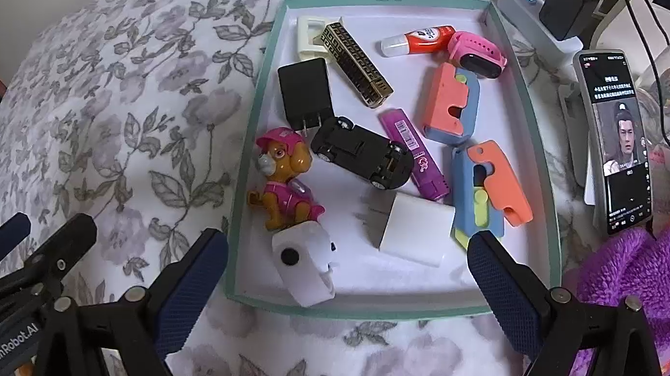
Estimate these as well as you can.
Slicing the image top to bottom at a point between the black toy car and the black plug adapter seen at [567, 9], would the black plug adapter be in the left or right half?

right

If the photo were rotated 180 degrees, which side of the black plug adapter would the black toy car be on, left or right?

right

